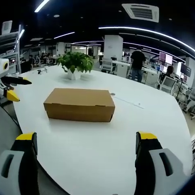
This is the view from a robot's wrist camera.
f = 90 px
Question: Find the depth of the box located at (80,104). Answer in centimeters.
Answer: About 33 cm from the camera.

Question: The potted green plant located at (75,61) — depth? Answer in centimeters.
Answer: I'd estimate 73 cm.

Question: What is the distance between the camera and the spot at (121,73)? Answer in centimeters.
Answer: Roughly 312 cm from the viewpoint.

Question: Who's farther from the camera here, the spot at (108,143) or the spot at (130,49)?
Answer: The spot at (130,49) is farther.

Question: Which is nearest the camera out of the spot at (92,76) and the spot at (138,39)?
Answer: The spot at (92,76), I think.

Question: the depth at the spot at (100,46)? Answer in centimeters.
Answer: It's about 536 cm away.

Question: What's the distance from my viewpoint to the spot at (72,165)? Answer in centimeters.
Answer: The depth is 19 cm.

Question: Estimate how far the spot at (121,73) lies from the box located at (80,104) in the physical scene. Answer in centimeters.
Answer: The distance is about 311 cm.

